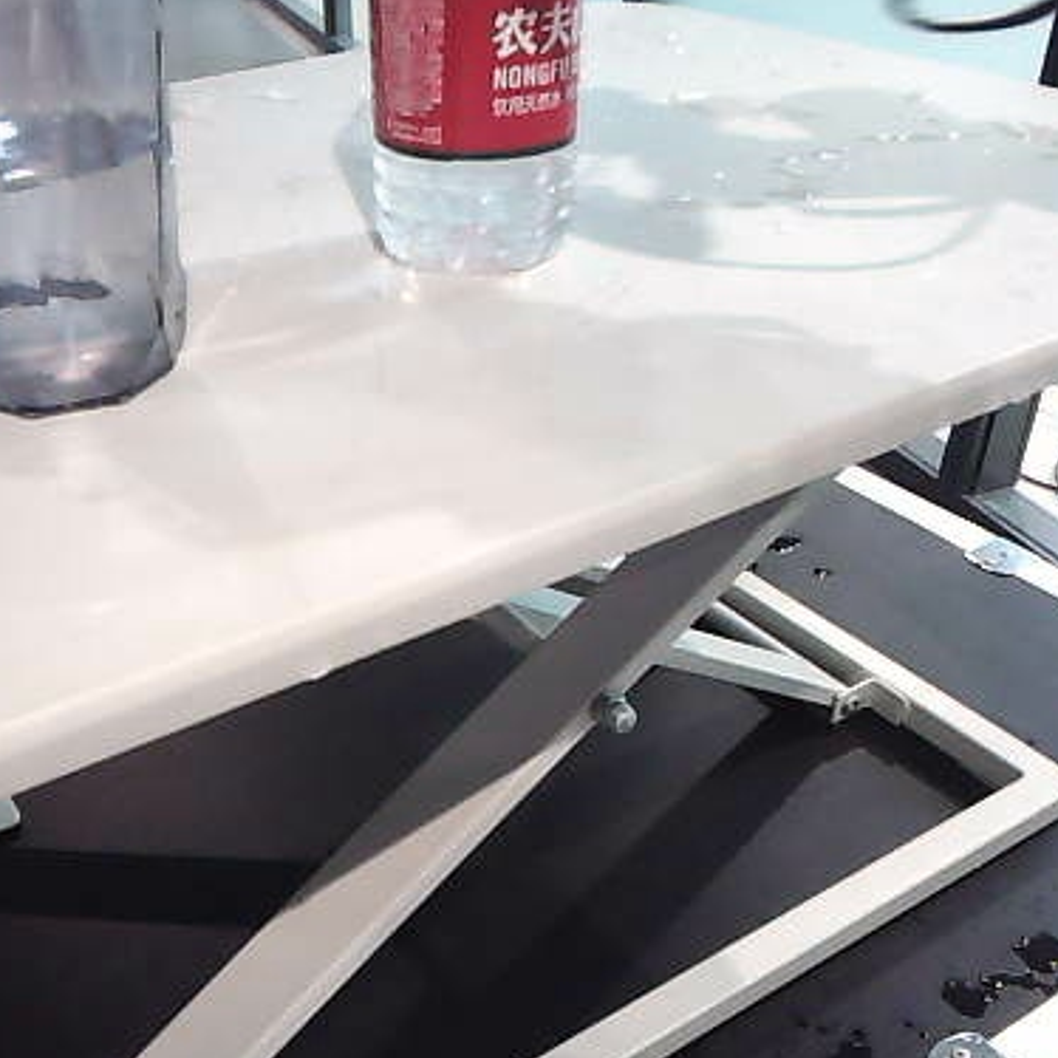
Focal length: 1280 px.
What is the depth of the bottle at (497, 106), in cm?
40.1
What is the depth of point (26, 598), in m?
0.278
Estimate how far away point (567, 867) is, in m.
0.625
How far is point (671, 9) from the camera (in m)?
0.771
